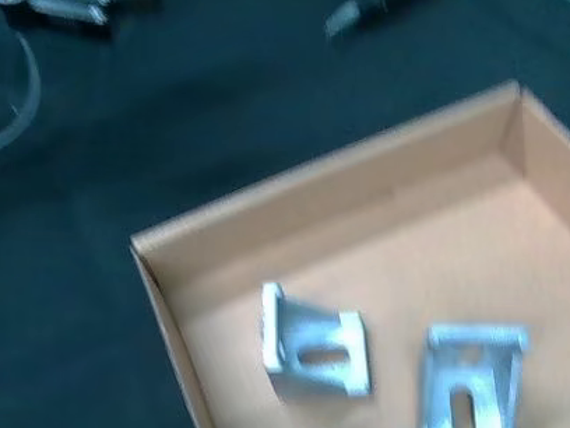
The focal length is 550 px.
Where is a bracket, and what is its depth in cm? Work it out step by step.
Location: (472, 361)
Opposite edges: (423, 388), (517, 397)
Span in the image = √((517 - 423)² + (397 - 388)²) = 94 px
Real span ≈ 3.5 cm
Distance from the camera = focal length · real span / span in the image = 550 · 3.5 / 94 = 20.5 cm
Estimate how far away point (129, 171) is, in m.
0.319
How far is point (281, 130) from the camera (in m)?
0.322
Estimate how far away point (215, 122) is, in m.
0.331
